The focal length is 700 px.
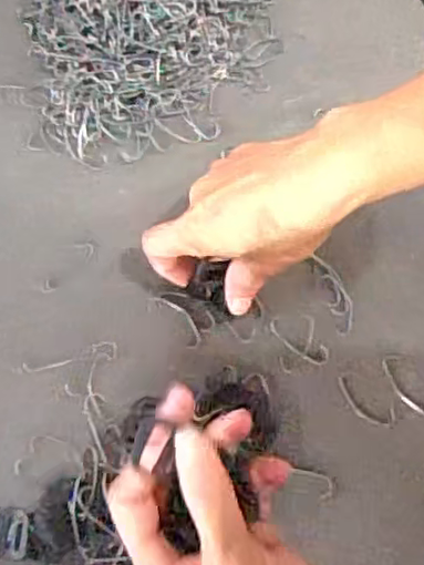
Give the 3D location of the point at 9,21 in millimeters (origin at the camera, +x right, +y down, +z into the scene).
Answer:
(-139, -179, 460)

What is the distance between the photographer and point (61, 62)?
44.6 cm

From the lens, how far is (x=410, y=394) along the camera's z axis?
0.413 meters

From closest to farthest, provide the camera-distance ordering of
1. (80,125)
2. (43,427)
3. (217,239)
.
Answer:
(217,239) → (43,427) → (80,125)

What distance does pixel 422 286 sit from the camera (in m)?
0.427

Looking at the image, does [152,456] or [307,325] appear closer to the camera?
[152,456]

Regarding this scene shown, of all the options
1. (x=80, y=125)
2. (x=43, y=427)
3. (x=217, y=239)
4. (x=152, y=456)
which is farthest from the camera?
(x=80, y=125)

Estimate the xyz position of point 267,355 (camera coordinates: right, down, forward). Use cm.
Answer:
(3.2, 4.2, 41.4)

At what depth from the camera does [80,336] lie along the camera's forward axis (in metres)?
0.411

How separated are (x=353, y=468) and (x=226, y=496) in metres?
0.127

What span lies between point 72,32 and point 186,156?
114 millimetres

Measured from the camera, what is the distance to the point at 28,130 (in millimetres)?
440

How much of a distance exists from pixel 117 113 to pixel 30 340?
6.01 inches

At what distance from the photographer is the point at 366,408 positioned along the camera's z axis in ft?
1.350

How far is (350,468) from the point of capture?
0.400 m

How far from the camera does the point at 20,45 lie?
455 millimetres

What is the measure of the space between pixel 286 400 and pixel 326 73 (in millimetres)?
217

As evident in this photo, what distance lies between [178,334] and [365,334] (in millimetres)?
110

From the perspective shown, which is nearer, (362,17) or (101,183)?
(101,183)

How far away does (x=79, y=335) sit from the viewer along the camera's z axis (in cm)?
41.1

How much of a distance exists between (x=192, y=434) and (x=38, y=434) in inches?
5.26

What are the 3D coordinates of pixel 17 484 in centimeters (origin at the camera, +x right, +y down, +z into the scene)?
(-10.6, 11.0, 38.8)
